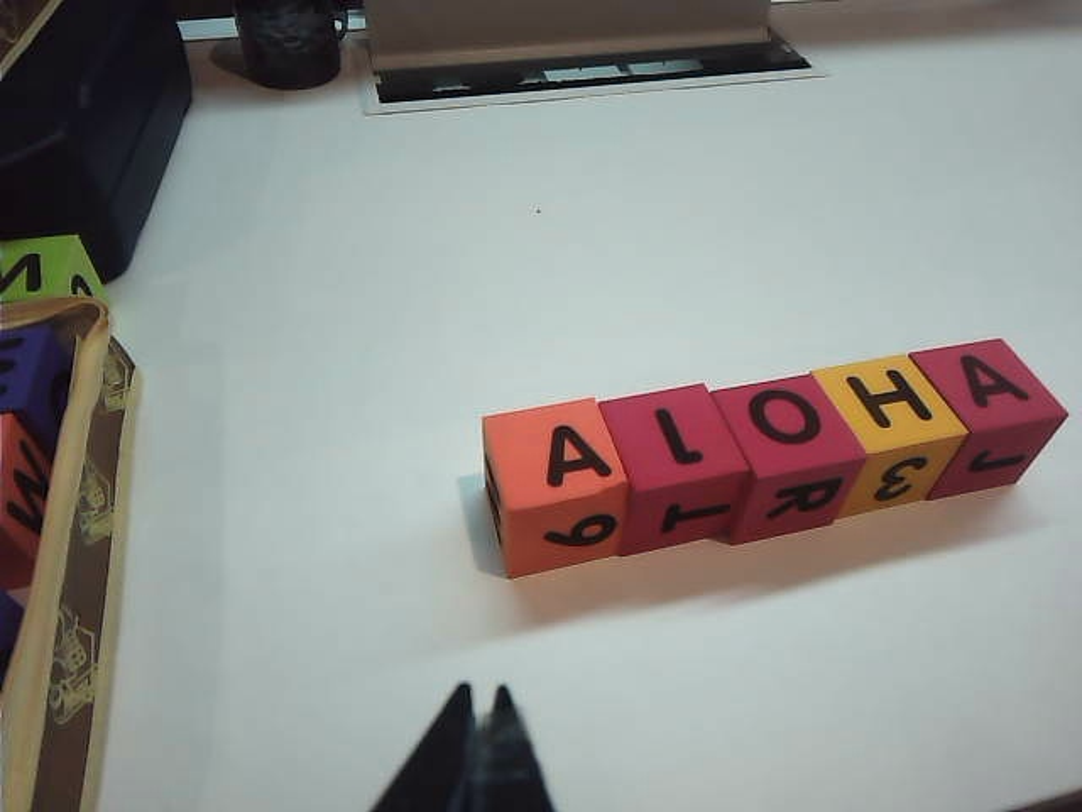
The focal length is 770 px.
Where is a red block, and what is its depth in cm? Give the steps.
Location: (1011, 415)
Edge pixels: (979, 342), (1002, 483)
Apparent size = √((1002 − 979)² + (483 − 342)²) = 143 px
Actual size ≈ 7.0 cm
Distance = focal length × actual size ÷ apparent size = 770 × 7.0 ÷ 143 = 37.7 cm
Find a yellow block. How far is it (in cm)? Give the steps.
Location: (907, 430)
Edge pixels: (881, 359), (907, 501)
Apparent size = √((907 − 881)² + (501 − 359)²) = 144 px
Actual size ≈ 6.8 cm
Distance = focal length × actual size ÷ apparent size = 770 × 6.8 ÷ 144 = 36.4 cm
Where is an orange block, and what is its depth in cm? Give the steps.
Location: (553, 472)
Edge pixels: (542, 409), (572, 563)
Apparent size = √((572 − 542)² + (563 − 409)²) = 157 px
Actual size ≈ 6.9 cm
Distance = focal length × actual size ÷ apparent size = 770 × 6.9 ÷ 157 = 33.8 cm
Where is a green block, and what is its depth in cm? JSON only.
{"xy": [43, 266], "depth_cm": 38.9}
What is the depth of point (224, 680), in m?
0.305
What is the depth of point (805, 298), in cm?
47.5
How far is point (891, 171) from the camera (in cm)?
57.7
